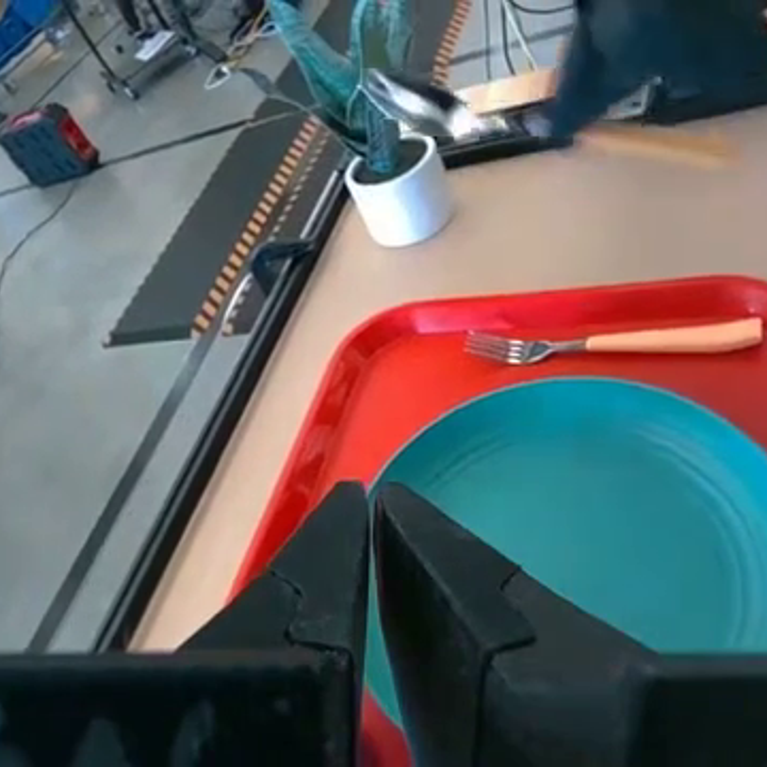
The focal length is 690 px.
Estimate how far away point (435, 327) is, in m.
0.606
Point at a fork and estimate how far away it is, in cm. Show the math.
Position in the image: (699, 339)
Edges: (465, 350), (761, 334)
Apparent size = sqrt((761 - 465)**2 + (350 - 334)**2) = 296 px
Physical size ~ 20.5 cm
Distance from the camera = focal length * physical size / apparent size = 690 * 20.5 / 296 = 47.8 cm
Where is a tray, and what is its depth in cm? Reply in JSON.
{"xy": [401, 373], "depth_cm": 59.5}
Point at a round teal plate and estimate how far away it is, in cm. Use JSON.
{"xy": [601, 478], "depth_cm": 43.1}
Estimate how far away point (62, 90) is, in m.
5.647
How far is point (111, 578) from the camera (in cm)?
194.2
